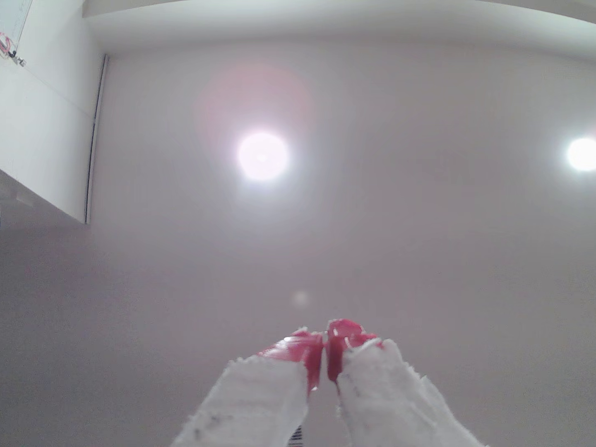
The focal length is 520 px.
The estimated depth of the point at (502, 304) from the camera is 1573 millimetres.
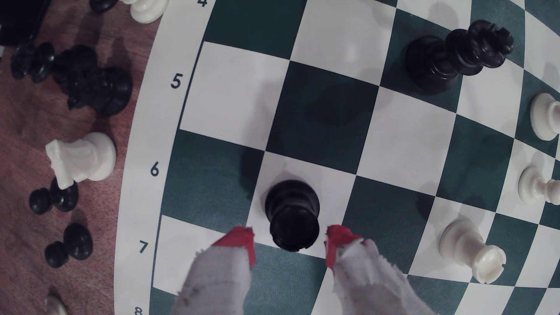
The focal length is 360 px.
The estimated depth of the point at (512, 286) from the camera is 153 millimetres.
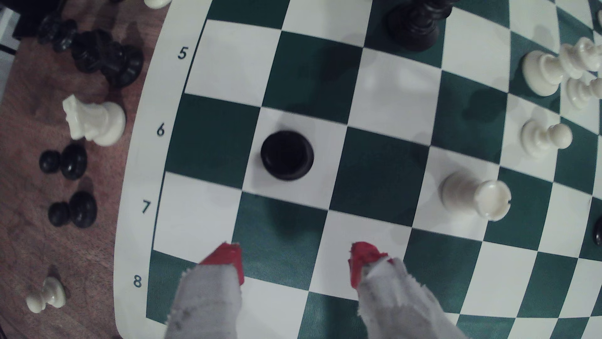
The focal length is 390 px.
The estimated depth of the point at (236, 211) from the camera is 163 millimetres.
